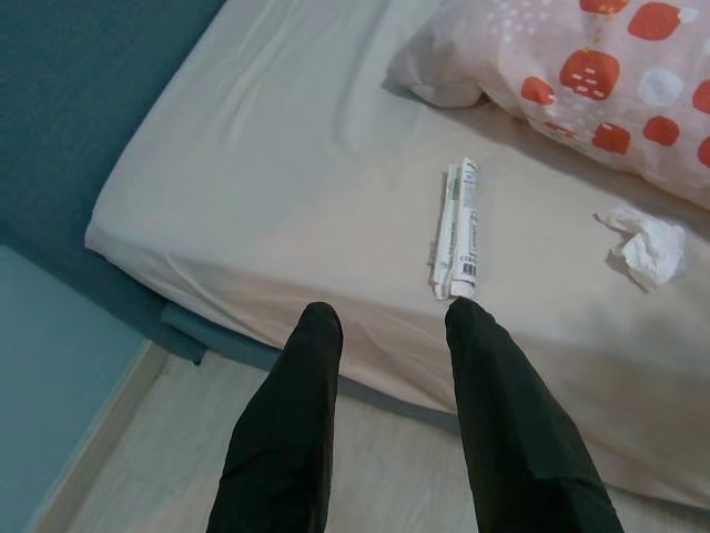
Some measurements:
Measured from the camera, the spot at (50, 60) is 51.7 cm away.
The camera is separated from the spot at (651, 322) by 33.7 cm.
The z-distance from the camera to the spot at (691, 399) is 32.3 cm.
